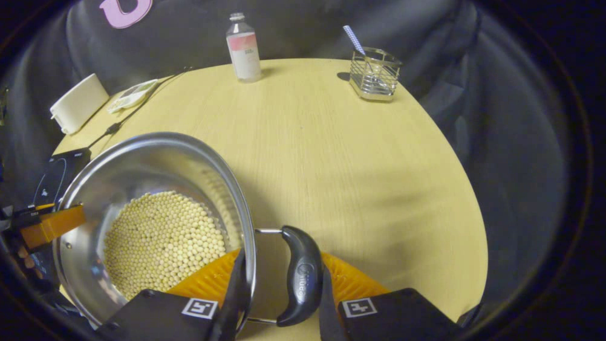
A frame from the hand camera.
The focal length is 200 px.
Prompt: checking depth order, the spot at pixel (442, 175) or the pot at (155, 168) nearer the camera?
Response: The pot at (155, 168)

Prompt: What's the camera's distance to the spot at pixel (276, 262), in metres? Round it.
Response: 0.17 m

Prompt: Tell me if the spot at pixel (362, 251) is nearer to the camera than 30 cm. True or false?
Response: True

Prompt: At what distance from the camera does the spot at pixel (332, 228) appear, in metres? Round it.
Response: 0.20 m

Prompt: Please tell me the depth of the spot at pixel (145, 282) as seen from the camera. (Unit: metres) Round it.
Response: 0.13 m

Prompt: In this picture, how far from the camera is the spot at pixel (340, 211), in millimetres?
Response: 210 mm

